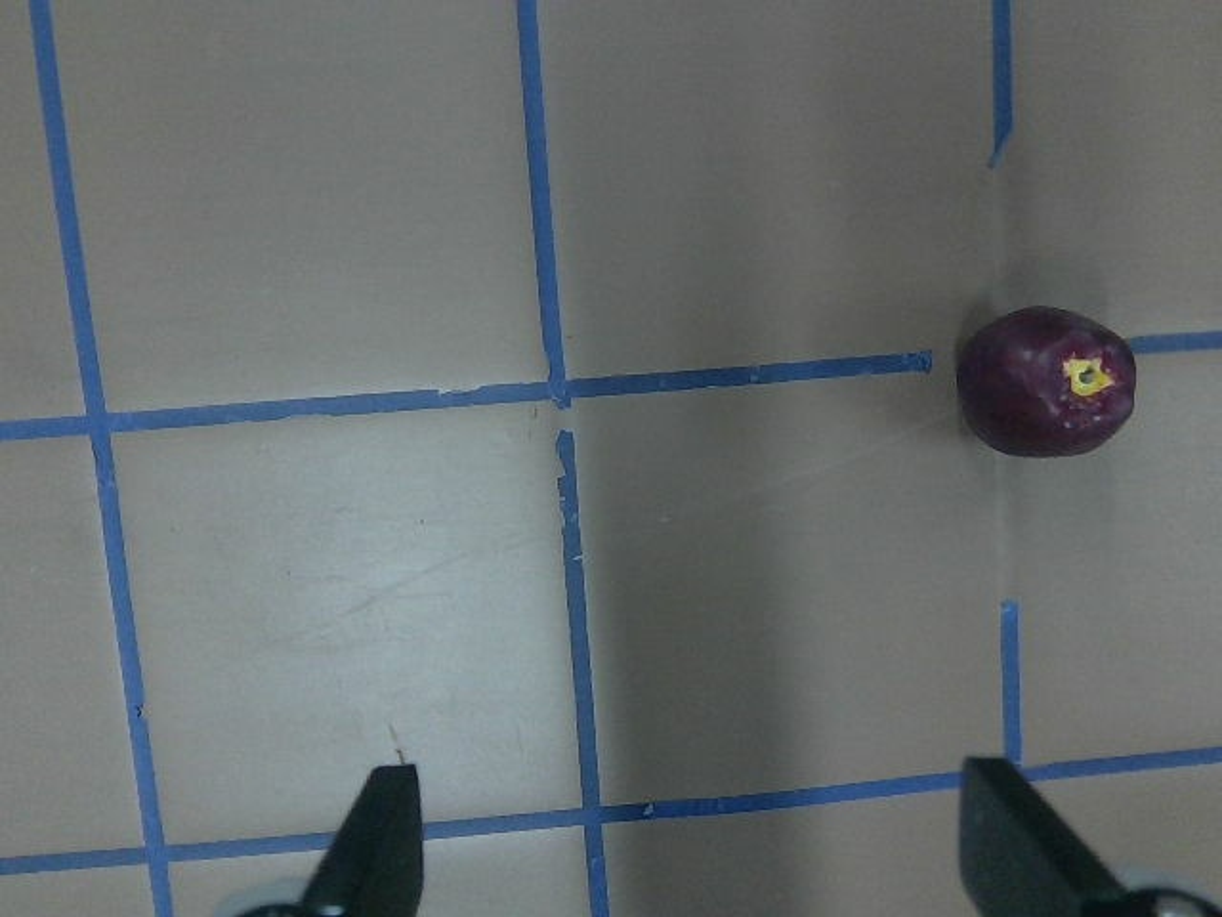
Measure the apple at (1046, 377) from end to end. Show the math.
Physical span: about 7.1 cm
Edge pixels: (1046, 308), (1046, 457)
Apparent span = 457 - 308 = 149 px
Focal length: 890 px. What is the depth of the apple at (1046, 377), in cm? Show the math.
Distance from the camera = focal length * physical span / apparent span = 890 * 7.1 / 149 = 42.4 cm
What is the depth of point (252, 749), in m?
0.482
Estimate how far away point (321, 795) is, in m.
0.487
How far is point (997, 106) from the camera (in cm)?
45.9
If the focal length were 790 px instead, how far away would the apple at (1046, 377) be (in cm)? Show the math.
Distance from the camera = focal length * physical span / apparent span = 790 * 7.1 / 149 = 37.6 cm
